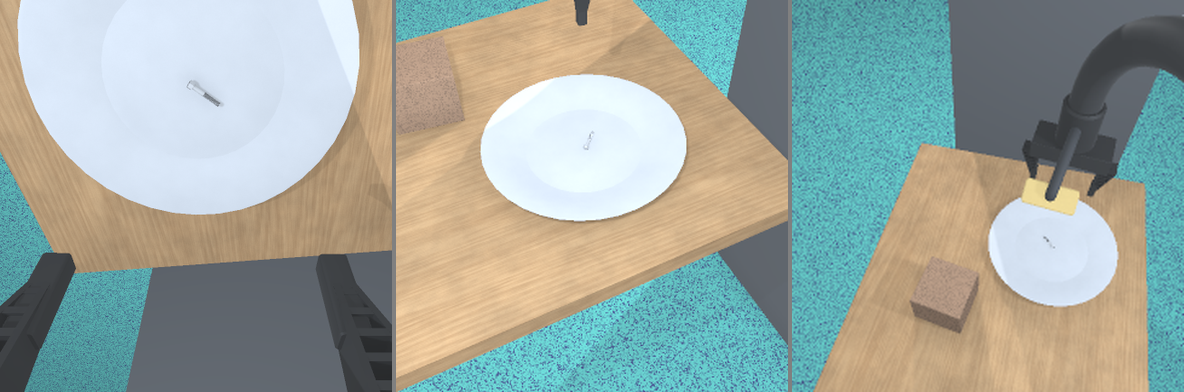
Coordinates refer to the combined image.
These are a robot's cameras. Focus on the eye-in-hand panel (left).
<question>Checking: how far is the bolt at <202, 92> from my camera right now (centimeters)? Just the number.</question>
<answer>28.5</answer>
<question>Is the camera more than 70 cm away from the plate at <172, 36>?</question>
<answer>No.</answer>
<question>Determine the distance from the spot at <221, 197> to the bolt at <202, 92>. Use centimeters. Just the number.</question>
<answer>9.9</answer>
